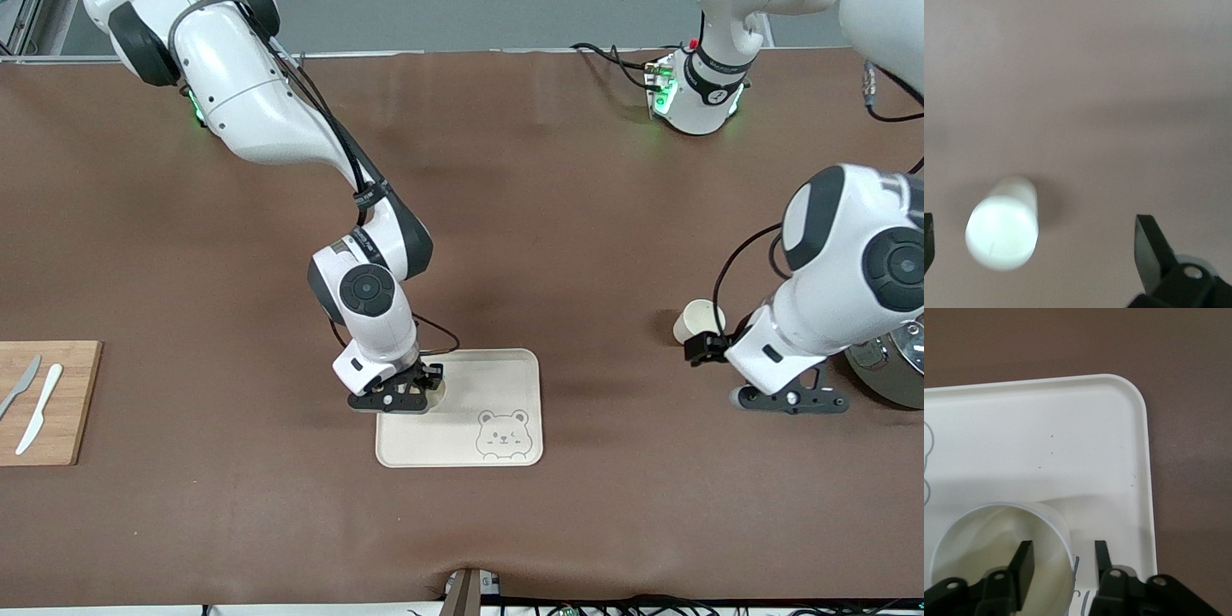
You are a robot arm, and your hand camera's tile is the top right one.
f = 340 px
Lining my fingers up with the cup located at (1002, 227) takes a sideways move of 4.9cm to the left.
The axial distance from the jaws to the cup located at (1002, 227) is 20.3cm.
